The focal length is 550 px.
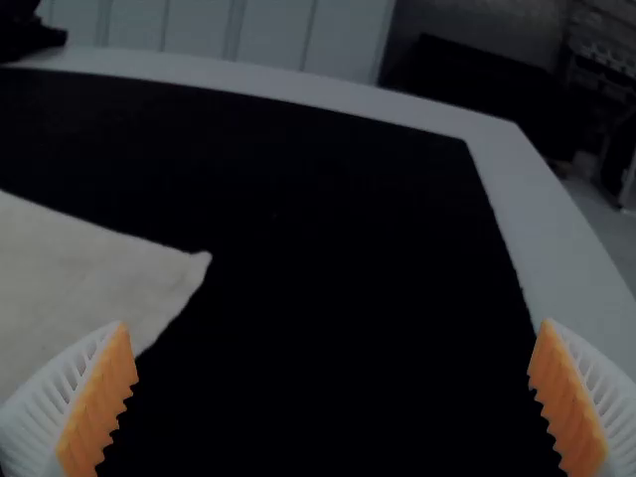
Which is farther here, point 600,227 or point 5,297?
point 600,227

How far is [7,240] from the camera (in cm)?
40.8

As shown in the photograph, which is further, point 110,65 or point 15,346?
point 110,65

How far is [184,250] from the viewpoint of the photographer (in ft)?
1.489

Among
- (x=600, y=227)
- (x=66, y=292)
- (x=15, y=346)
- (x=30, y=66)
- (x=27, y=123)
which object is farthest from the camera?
(x=600, y=227)

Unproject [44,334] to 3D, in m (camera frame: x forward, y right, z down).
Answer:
(0.333, -0.197, 0.060)

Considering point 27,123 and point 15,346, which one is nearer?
point 15,346

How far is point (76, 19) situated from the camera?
10.624 ft

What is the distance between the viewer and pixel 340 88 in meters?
1.003

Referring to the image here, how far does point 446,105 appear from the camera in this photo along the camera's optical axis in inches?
41.51

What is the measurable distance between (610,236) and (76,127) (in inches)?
103.51

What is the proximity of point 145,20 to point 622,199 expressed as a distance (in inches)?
131.50

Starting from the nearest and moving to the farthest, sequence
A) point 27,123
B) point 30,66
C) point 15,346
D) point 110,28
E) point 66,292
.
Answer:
1. point 15,346
2. point 66,292
3. point 27,123
4. point 30,66
5. point 110,28

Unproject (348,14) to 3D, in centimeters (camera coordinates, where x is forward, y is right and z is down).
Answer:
(324.6, 14.8, -150.6)

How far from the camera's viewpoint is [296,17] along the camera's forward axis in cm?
328.1

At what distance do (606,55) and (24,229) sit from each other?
13.120 ft

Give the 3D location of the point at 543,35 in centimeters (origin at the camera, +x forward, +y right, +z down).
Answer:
(361.6, 167.7, -164.4)

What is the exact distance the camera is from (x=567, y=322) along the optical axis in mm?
480

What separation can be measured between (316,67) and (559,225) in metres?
3.034

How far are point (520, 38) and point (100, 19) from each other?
3106 millimetres

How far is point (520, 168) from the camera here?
82.7 centimetres

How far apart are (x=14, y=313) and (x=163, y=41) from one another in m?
3.498

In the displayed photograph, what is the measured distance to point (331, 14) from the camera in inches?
128.12
